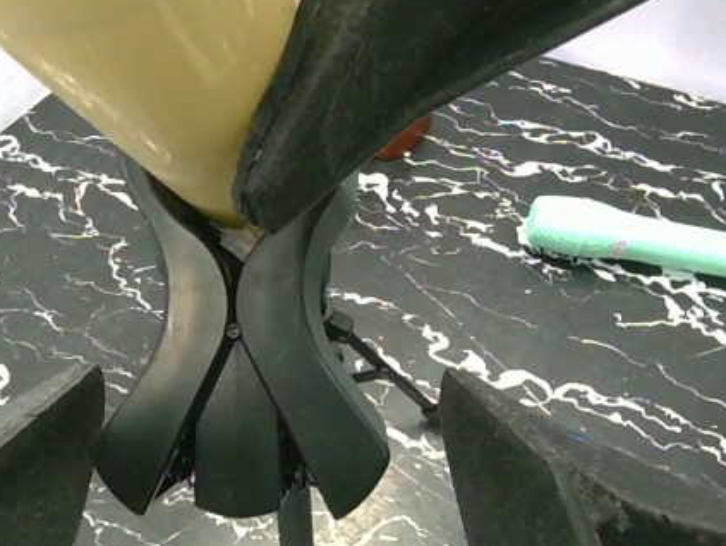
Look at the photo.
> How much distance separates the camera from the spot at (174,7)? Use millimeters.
62 mm.
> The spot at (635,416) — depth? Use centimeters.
47.2 cm.
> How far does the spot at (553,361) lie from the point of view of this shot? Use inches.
19.6 in.
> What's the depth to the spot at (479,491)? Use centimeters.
12.0 cm.
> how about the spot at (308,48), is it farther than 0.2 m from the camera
No.
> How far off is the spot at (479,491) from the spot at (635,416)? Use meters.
0.392 m.
